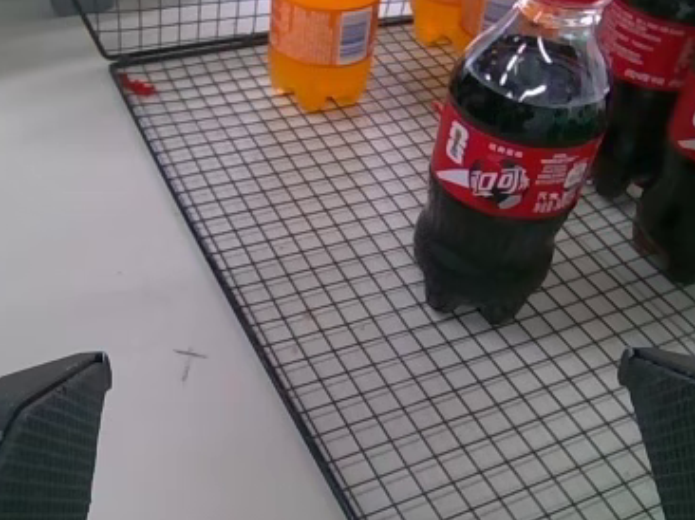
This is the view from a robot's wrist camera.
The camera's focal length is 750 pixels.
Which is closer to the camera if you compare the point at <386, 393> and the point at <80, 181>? the point at <386, 393>
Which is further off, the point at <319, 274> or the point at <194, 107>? the point at <194, 107>
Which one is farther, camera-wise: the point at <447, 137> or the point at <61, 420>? the point at <447, 137>
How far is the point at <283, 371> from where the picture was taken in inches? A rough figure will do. ~12 inches
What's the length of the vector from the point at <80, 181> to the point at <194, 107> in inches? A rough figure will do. ~4 inches
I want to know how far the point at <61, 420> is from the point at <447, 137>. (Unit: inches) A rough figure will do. ~9 inches
